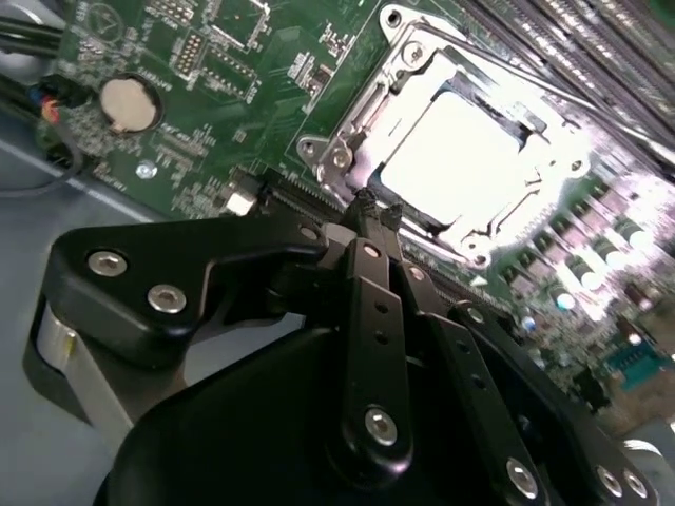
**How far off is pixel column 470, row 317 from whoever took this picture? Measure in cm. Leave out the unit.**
11.7

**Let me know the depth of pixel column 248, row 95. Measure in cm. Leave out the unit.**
15.9

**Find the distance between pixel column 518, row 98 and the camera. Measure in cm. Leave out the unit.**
15.4

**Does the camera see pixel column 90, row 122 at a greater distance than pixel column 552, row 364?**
No.

